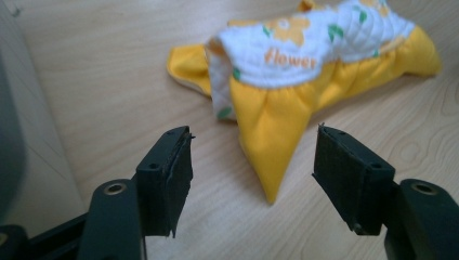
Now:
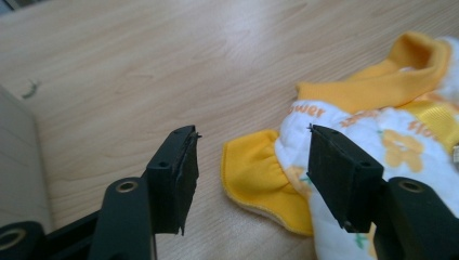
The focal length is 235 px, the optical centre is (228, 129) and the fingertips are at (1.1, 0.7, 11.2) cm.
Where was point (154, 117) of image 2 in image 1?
[124, 38]
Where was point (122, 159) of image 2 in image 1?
[99, 62]
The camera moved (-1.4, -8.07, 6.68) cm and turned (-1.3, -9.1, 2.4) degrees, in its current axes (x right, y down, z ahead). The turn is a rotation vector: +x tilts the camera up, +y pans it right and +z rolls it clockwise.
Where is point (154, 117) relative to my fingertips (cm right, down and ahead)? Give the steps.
Same point in image 1: (124, 38)
Lens distortion: small
Corrected for the turn = (124, 38) rotated by (1.3, 9.1, -2.4) degrees = (162, 41)
Disparity in y = 41 - 117 = -76 px
Pixels from centre = 41 - 129 = -88 px
Depth = (focal length * move down - pixels from centre * move ahead) / disparity = (235 * (-8.07) - (-88) * 6.68) / (-76) = (-1896.45 - (-587.84)) / (-76) = -1308.61 / (-76) = 17.2 cm
Right of the camera = (x - centre x) * depth / focal length = (154 - 228) * 17.2 / 235 = -5.4 cm
Down from the camera = (y - centre y) * depth / focal length = (117 - 129) * 17.2 / 235 = -0.9 cm
From the fingertips = (right, down, depth) - fingertips = (-5.4, -0.9, 17.2) - (1.1, 0.7, 11.2) = (-6.5, -1.6, 6.0) cm
Is that point where the fingertips would close? no
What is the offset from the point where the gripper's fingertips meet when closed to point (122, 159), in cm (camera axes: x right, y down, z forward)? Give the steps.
Same point in image 1: (99, 62)
Lens distortion: small
Corrected for the turn = (99, 62) rotated by (1.3, 9.1, -2.4) degrees = (141, 65)
Disparity in y = 65 - 159 = -94 px
Pixels from centre = 65 - 129 = -64 px
Depth = (focal length * move down - pixels from centre * move ahead) / disparity = (235 * (-8.07) - (-64) * 6.68) / (-94) = (-1896.45 - (-427.52)) / (-94) = -1468.93 / (-94) = 15.6 cm
Right of the camera = (x - centre x) * depth / focal length = (122 - 228) * 15.6 / 235 = -7.0 cm
Down from the camera = (y - centre y) * depth / focal length = (159 - 129) * 15.6 / 235 = 2.0 cm
From the fingertips = (right, down, depth) - fingertips = (-7.0, 2.0, 15.6) - (1.1, 0.7, 11.2) = (-8.1, 1.3, 4.4) cm
Is that point where the fingertips would close? no
